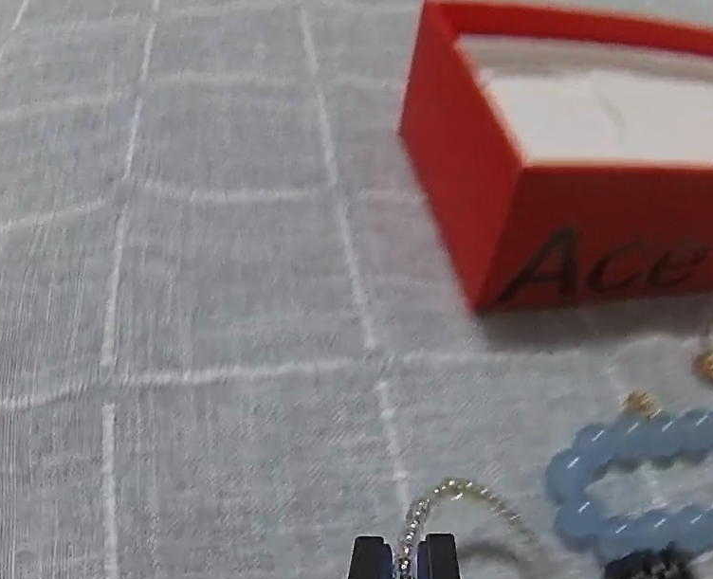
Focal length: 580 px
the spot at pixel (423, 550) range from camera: 11 cm.
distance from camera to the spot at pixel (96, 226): 19 cm.
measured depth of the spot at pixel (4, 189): 20 cm.
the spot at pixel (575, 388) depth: 18 cm.
